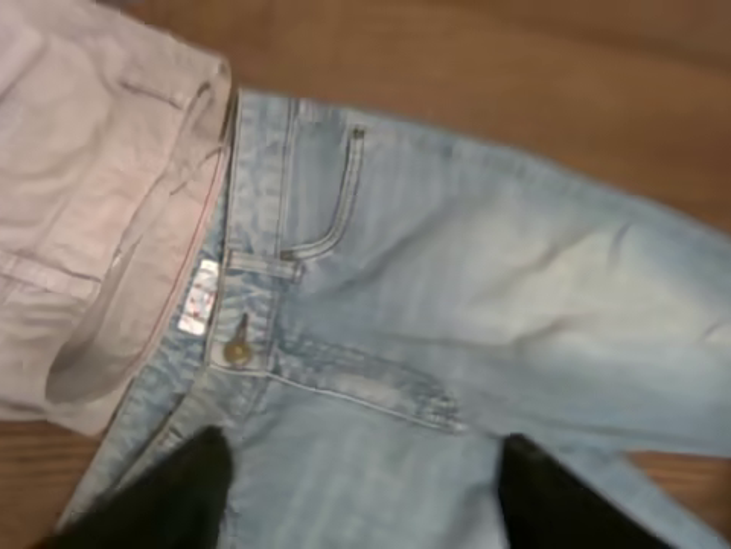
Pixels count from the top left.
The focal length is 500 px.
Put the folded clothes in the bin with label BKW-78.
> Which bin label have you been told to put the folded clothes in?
The folded clothes should go in the bin labelled BKW-78.
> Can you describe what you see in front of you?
A pair of light blue jeans and a pale pink garment lie next to each other on a brown wooden surface, with two dark gripper fingers at the bottom edge.
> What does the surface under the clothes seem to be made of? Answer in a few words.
Brown wood
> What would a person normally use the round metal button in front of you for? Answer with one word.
Fastening
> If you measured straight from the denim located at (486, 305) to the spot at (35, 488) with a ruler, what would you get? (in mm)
337
